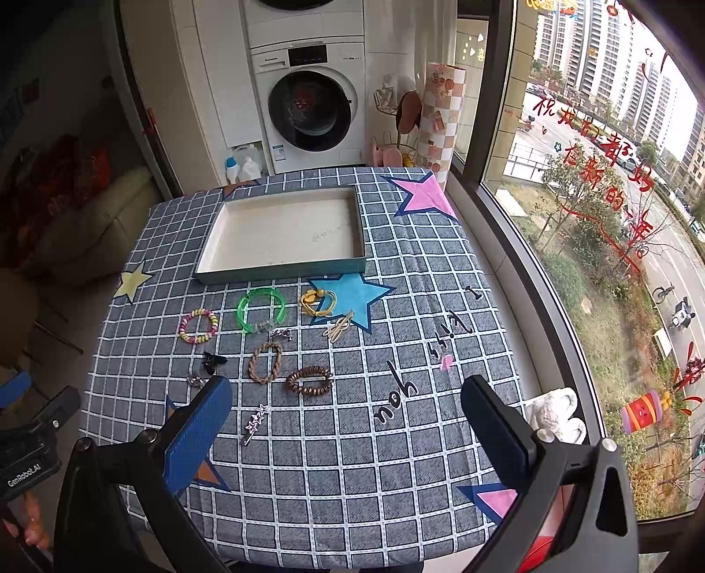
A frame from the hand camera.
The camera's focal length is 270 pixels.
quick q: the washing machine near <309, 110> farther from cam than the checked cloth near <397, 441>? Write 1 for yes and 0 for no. 1
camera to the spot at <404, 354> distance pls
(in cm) approx. 35.5 cm
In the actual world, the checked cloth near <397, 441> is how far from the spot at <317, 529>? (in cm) approx. 15.0 cm
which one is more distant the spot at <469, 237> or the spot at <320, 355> the spot at <469, 237>
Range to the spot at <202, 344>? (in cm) approx. 37.3 cm
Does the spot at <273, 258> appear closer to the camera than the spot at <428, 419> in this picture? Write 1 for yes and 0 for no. 0
